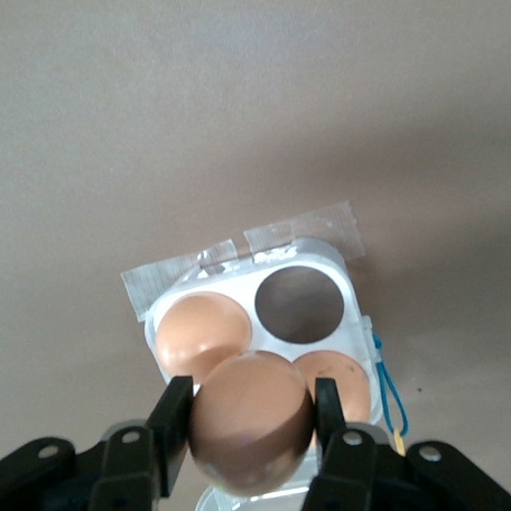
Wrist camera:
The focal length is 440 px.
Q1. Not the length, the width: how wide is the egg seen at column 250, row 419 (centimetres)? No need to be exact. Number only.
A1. 4

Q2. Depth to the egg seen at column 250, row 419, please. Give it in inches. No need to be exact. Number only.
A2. 5

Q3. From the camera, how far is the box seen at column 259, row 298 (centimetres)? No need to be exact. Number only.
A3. 21

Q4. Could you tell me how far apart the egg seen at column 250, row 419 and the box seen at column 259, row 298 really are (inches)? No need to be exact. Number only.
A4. 3

